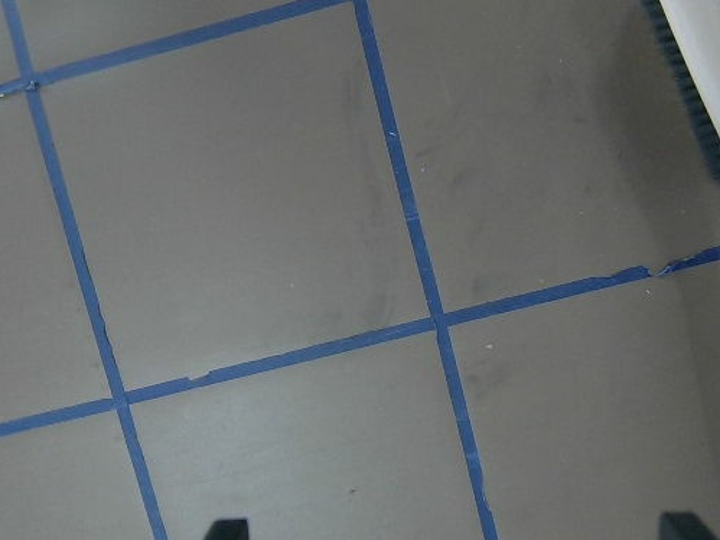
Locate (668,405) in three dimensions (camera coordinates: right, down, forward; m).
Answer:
(0.226, 0.099, 0.472)

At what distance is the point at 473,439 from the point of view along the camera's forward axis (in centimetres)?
48.8

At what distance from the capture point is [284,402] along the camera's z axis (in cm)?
49.9

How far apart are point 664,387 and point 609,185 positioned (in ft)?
0.502

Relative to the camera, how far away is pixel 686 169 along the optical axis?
1.496 feet

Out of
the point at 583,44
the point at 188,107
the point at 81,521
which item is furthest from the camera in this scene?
the point at 81,521

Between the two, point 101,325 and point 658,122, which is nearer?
point 658,122

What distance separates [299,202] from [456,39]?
158 millimetres

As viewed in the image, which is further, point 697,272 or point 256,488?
point 256,488

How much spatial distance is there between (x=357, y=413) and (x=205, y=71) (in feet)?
0.881

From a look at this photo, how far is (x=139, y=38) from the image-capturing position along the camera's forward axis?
484 millimetres

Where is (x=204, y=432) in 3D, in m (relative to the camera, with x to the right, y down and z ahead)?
(-0.116, 0.122, 0.507)

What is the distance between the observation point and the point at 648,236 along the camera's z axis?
463mm

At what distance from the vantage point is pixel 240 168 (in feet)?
1.593

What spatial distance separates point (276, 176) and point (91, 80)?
0.147 metres

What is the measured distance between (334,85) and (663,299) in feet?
0.918

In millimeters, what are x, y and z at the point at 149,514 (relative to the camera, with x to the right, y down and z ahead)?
(-160, 187, 517)

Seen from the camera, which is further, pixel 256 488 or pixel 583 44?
pixel 256 488

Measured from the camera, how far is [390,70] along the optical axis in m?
0.469

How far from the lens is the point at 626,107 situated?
45.6 centimetres

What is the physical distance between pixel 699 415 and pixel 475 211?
222 mm

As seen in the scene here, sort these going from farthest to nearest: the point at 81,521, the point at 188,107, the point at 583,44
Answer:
the point at 81,521 > the point at 188,107 > the point at 583,44

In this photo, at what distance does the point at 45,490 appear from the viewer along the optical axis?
0.523 m
